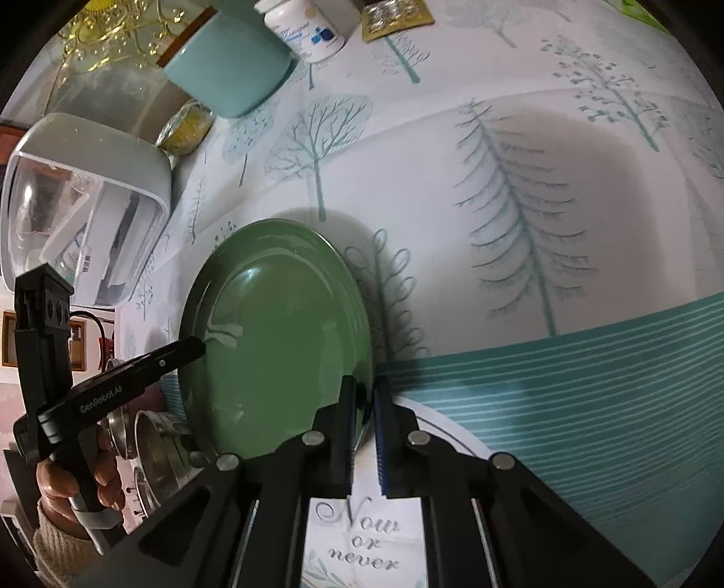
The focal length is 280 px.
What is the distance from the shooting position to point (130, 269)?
301 millimetres

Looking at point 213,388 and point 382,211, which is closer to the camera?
point 382,211

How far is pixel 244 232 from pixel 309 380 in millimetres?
101

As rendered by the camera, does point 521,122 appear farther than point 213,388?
No

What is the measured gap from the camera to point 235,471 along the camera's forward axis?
0.193 ft

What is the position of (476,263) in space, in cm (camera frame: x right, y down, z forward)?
(5.3, -2.2, 12.1)

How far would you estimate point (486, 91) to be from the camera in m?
0.120

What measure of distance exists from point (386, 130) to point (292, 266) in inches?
4.15

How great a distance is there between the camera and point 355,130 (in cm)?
16.0

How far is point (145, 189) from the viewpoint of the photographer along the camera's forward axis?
22.7 centimetres

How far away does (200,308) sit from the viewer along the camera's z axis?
188 mm

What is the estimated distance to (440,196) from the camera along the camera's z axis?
0.131 meters

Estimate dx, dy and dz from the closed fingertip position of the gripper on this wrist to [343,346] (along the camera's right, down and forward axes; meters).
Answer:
(-0.011, -0.020, 0.002)

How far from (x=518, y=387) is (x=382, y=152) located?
149 mm

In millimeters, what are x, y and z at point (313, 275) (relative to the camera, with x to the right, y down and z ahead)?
(-26, -19, 141)

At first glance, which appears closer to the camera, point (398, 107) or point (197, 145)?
point (398, 107)

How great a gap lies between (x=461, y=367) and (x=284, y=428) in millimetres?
105

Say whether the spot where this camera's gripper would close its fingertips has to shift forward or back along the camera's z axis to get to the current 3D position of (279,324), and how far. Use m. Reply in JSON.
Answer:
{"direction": "forward", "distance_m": 0.024}

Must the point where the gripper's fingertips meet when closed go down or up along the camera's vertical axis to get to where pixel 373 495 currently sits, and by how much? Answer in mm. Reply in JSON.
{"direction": "down", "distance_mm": 67}

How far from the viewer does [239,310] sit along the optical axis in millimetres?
171

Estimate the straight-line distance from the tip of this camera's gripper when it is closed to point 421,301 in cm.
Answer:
4.9

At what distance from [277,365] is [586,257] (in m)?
0.173

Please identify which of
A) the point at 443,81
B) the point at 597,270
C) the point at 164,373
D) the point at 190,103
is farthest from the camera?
the point at 190,103

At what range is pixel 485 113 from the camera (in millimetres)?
120

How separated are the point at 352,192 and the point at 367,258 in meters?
0.045

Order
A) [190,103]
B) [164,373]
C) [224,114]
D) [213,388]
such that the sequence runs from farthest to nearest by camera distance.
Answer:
[190,103] > [224,114] > [213,388] > [164,373]

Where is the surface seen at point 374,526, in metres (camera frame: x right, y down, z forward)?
(0.007, 0.128, 0.128)
